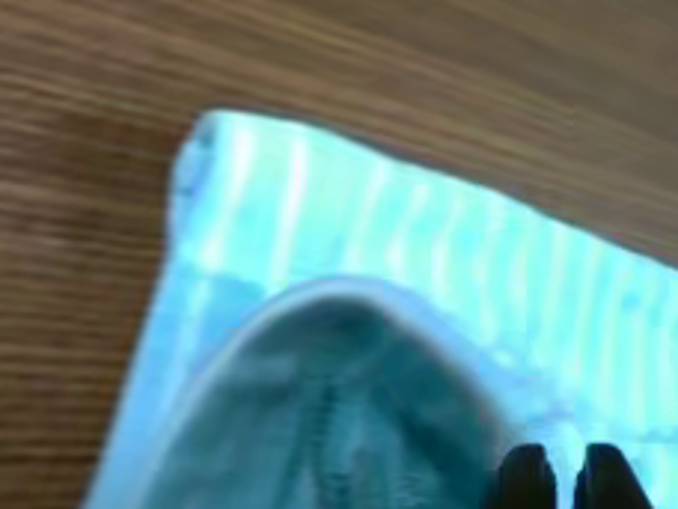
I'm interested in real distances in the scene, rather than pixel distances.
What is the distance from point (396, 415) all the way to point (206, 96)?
6.2 centimetres

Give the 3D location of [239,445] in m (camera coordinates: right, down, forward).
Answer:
(-0.013, 0.026, 0.147)

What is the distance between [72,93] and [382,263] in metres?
0.06

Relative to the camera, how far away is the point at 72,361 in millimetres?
152

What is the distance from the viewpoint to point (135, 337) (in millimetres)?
158

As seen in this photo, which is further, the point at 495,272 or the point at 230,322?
the point at 495,272

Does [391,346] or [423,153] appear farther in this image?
[423,153]

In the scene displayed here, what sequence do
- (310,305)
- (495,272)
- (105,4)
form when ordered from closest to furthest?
1. (310,305)
2. (105,4)
3. (495,272)

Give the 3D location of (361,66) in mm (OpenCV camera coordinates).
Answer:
(5, -36, 188)

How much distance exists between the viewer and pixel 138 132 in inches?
6.43

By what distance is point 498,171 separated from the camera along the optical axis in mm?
202

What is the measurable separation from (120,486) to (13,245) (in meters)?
0.04

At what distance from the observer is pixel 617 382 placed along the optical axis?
19.9 cm

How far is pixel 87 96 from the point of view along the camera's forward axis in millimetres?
160

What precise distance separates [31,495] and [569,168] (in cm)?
12.4

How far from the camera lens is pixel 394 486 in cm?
15.2

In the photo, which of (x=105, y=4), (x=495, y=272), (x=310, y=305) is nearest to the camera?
(x=310, y=305)

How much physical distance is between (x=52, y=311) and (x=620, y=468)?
0.09 metres

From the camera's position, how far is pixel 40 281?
0.15 metres

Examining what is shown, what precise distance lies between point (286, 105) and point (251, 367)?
0.176 feet

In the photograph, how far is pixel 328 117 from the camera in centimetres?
18.2

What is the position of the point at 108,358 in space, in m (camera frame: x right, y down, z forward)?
(-0.032, 0.015, 0.155)

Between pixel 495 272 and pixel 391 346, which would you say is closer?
pixel 391 346
